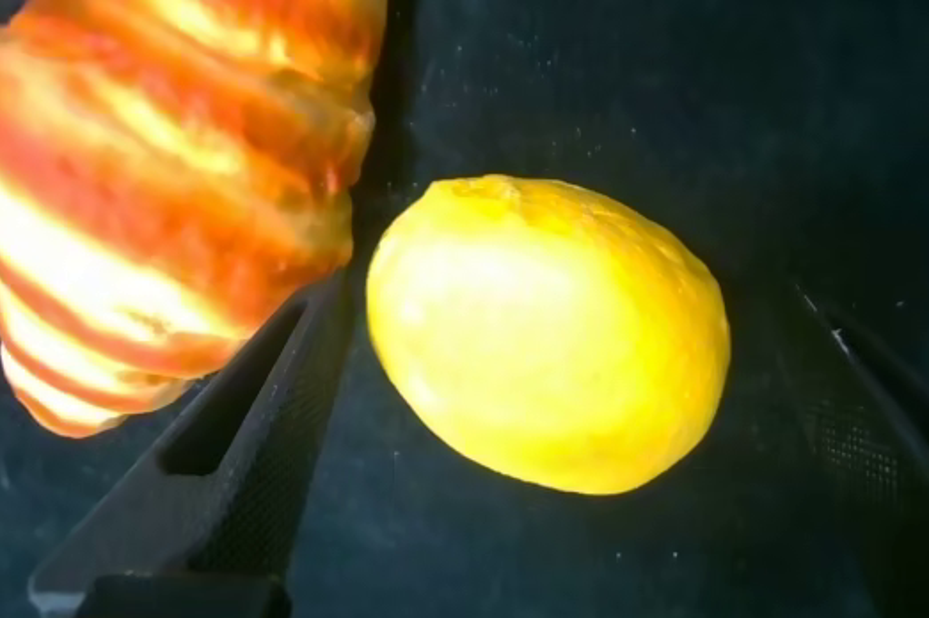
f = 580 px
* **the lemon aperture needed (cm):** 7.4
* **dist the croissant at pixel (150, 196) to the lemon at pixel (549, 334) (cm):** 7.6
